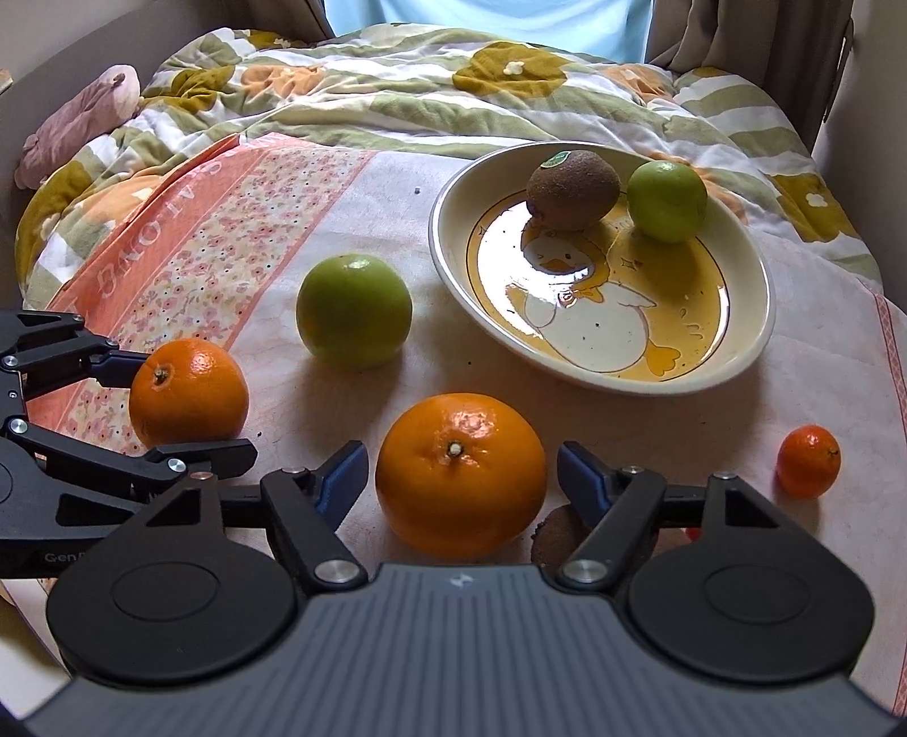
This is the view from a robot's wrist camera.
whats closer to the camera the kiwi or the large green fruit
the large green fruit
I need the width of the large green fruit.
about 5.3 centimeters
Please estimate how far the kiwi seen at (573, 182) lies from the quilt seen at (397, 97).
about 66.3 centimeters
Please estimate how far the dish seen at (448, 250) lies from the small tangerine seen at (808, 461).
about 20.9 centimeters
